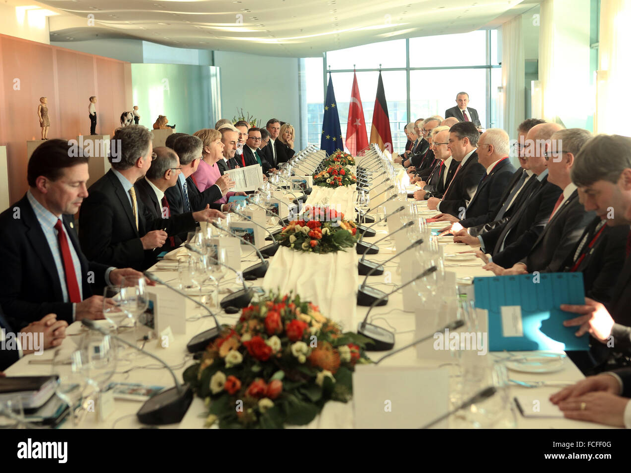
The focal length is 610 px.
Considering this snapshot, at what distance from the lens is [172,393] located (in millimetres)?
1566

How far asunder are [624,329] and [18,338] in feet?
6.60

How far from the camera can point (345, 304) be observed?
7.84 feet

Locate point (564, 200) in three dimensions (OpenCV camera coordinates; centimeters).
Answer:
(123, -18, 304)

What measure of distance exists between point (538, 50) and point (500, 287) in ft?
40.1

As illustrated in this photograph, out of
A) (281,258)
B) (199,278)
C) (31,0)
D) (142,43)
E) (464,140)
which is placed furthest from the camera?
(142,43)

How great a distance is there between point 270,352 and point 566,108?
11109 millimetres

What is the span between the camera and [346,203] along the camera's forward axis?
18.5ft

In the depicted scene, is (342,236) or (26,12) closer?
(342,236)

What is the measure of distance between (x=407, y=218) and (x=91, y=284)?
1638mm

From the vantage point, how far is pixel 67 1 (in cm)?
902

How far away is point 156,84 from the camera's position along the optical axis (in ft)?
48.4

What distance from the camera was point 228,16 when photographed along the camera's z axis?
10.5m

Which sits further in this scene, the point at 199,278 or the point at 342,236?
the point at 342,236

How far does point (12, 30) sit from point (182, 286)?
33.2 ft

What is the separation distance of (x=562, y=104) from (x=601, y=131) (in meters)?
3.50

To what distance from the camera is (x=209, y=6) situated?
9.41 metres

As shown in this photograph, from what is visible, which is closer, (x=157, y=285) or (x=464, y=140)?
(x=157, y=285)

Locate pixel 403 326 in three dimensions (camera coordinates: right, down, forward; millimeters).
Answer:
(309, 317, 2169)

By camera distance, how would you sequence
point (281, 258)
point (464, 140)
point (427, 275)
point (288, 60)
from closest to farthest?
1. point (427, 275)
2. point (281, 258)
3. point (464, 140)
4. point (288, 60)

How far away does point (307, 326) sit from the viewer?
1.56 m

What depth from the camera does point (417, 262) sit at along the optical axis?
227cm

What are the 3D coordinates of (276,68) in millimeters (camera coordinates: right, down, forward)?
(-1111, -4773, 17451)
